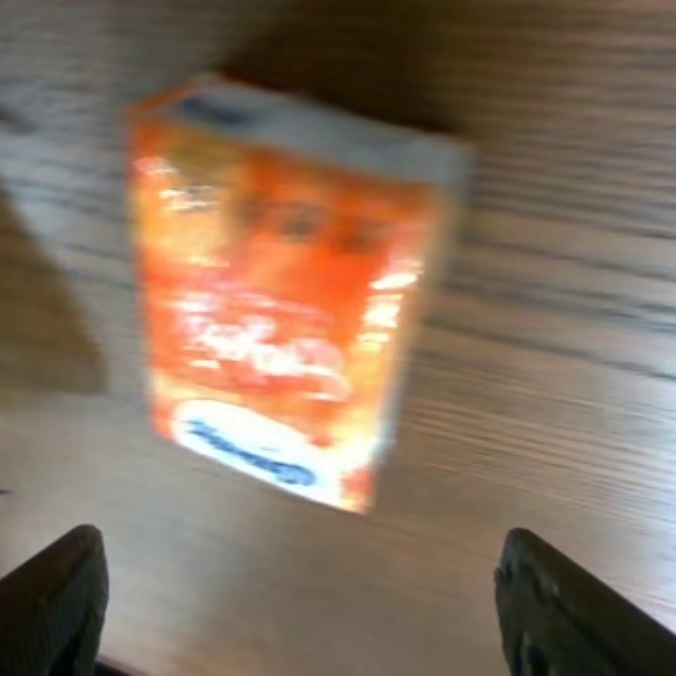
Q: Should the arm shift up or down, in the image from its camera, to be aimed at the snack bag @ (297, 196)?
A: up
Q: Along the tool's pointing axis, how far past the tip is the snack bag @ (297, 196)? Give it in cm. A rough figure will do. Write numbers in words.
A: one centimetre
